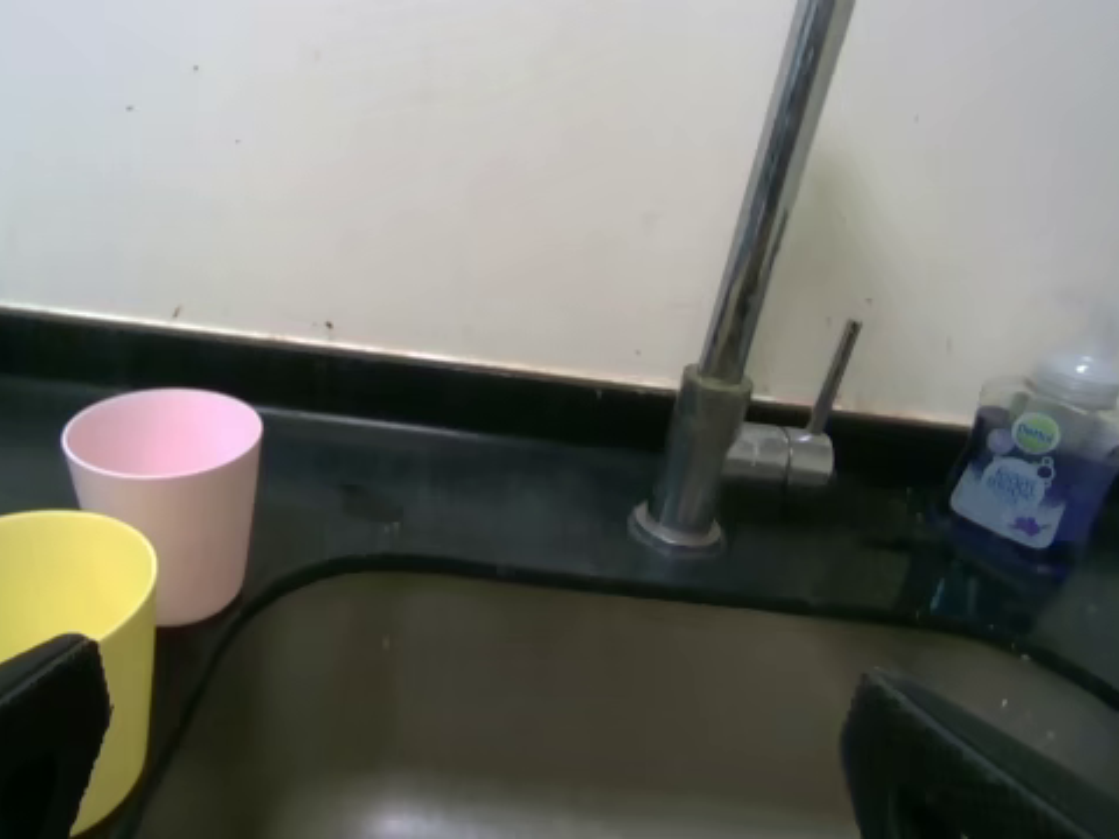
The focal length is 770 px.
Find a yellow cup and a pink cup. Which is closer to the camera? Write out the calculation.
Yellow cup: at (24, 579), depth ≈ 25.5 cm
Pink cup: at (159, 443), depth ≈ 34.6 cm
Depths: 25.5 < 34.6
Closer: yellow cup
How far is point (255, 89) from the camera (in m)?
0.444
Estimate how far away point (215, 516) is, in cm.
31.0
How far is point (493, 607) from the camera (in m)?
0.400
